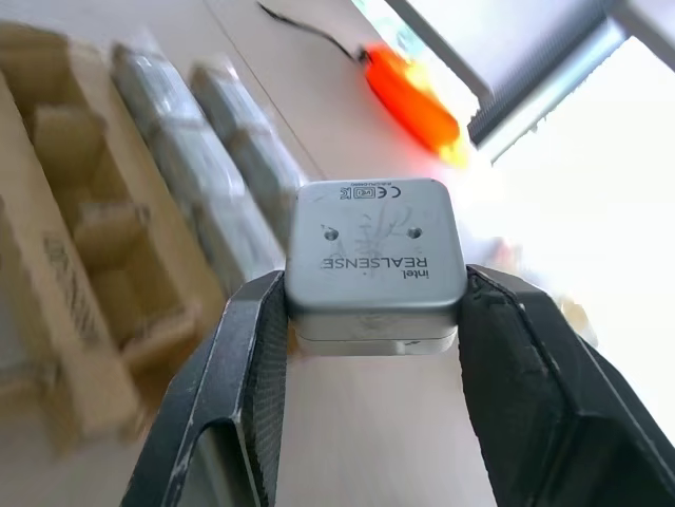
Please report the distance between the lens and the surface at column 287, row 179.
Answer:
21.7cm
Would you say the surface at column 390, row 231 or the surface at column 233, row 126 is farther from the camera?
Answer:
The surface at column 233, row 126
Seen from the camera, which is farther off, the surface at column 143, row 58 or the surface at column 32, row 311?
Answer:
The surface at column 143, row 58
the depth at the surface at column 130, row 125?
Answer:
19.0cm
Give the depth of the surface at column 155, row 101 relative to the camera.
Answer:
19.3cm
